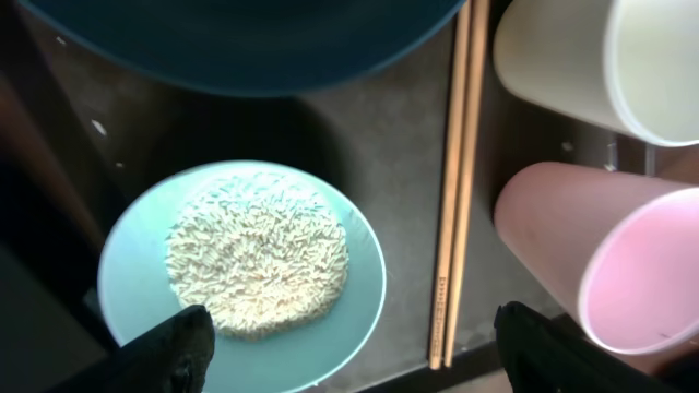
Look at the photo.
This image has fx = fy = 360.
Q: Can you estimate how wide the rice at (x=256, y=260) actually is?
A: For the rice at (x=256, y=260), the width is 93 millimetres.
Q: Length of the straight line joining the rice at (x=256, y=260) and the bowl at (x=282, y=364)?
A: Going straight from the rice at (x=256, y=260) to the bowl at (x=282, y=364) covers 57 millimetres.
